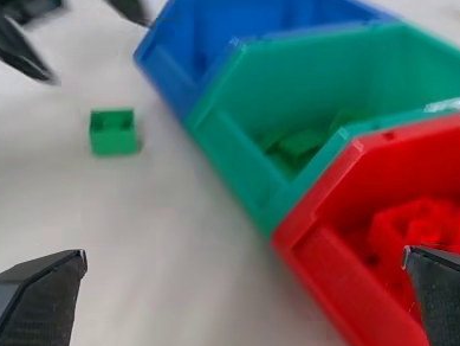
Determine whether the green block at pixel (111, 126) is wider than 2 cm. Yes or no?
yes
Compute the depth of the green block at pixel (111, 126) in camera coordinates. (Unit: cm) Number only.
33.2
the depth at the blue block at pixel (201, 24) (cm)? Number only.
38.1
